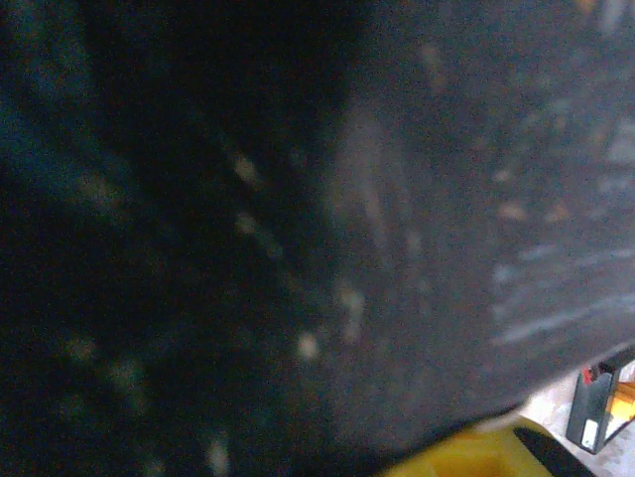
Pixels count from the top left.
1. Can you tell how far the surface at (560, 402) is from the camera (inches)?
10.3 in or so.
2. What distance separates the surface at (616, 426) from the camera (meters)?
The depth is 0.276 m.
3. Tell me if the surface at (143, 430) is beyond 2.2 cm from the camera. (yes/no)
Yes.
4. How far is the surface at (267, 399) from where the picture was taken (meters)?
0.039 m from the camera.
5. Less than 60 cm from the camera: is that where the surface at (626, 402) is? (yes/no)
Yes.
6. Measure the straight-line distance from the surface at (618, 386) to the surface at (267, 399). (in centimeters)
I'd say 32.4 cm.
